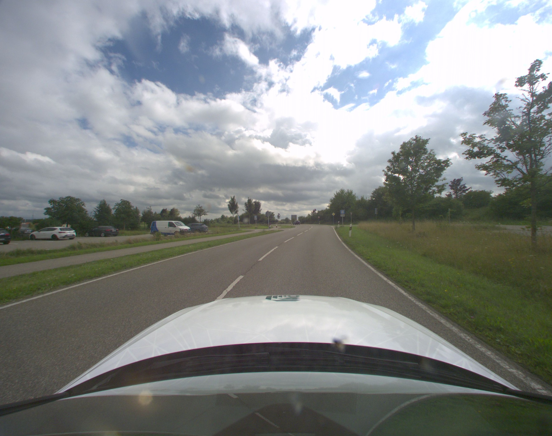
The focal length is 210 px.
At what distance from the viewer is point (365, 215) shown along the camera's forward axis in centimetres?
4804

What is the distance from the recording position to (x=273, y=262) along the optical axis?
7.22m

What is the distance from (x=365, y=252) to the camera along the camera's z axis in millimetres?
8818

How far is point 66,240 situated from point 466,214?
5579 cm

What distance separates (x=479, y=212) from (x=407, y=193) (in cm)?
2638

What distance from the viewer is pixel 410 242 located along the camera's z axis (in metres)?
10.8

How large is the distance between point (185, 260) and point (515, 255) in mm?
10847

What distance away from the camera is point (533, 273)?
4770 mm

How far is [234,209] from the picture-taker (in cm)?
5223

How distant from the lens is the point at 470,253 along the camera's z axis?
7422mm

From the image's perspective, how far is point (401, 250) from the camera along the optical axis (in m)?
9.88

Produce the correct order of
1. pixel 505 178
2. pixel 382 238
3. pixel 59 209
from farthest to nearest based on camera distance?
pixel 59 209 > pixel 382 238 > pixel 505 178

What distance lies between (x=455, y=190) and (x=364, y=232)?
35054 mm

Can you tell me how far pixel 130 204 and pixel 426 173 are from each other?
38.2m

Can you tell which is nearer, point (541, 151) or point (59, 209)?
point (541, 151)

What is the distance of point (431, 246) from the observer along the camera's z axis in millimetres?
8969

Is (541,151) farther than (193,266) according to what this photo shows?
Yes

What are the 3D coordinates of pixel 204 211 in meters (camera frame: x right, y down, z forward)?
(-17.75, -1.29, 48.71)

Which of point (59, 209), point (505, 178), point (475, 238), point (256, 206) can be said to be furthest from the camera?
point (256, 206)

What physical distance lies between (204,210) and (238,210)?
26.4ft

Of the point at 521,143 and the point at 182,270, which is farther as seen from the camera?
the point at 521,143

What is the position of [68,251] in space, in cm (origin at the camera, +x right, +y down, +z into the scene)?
(-1310, 214, 1283)

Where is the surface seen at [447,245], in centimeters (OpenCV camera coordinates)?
(756, 129, 933)
